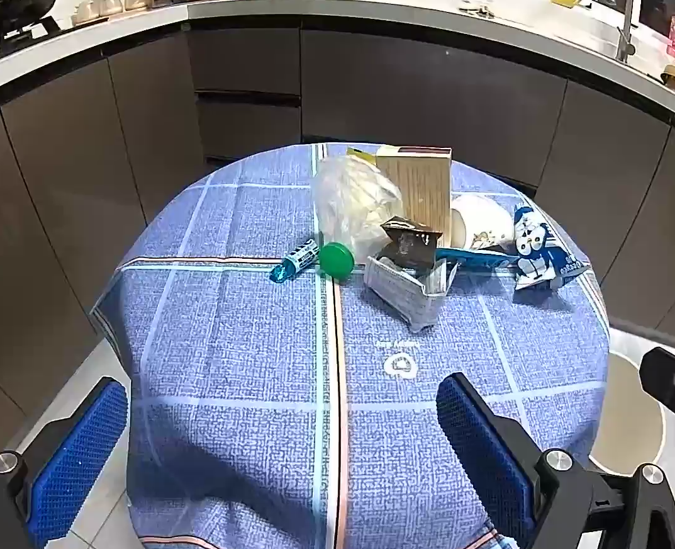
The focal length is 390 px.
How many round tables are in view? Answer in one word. One
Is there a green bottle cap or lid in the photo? Yes, there is
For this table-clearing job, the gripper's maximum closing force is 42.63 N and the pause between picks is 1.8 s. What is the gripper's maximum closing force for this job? 42.63 N
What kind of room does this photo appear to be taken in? A kitchen
Give me the depth of the small blue-teal tube at <293, 261>. [mm] Reply in plain English. Maybe 369 millimeters.
Please tell me the depth of the spot at <405, 286> as seen from the camera. [mm] Reply in plain English. The depth is 333 millimeters.
